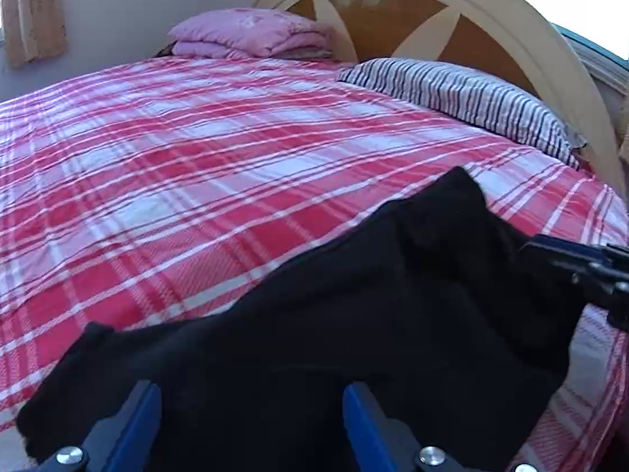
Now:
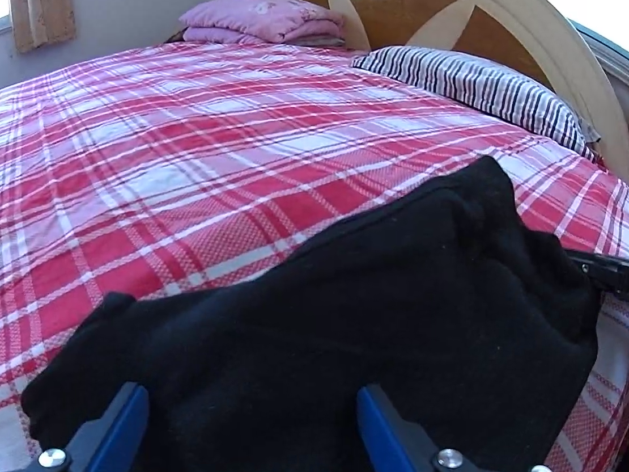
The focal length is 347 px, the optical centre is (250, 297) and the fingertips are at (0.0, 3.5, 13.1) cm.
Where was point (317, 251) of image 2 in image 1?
[284, 274]
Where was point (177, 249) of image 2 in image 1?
[158, 281]
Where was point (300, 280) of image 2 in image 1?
[270, 303]
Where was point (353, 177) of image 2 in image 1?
[329, 201]
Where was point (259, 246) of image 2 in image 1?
[234, 276]
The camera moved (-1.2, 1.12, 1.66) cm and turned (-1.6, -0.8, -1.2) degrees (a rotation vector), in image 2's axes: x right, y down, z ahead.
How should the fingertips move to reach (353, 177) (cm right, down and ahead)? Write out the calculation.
Same point in image 1: (329, 201)
Lens distortion: too large to triangulate
Depth ≈ 26.3 cm
Right of the camera ≈ 8.4 cm
Down from the camera ≈ -9.8 cm
Offset = (right, down, depth) - fingertips = (8.4, -9.8, 26.3) - (0.0, 3.5, 13.1) = (8.4, -13.3, 13.2) cm
Between the fingers? no
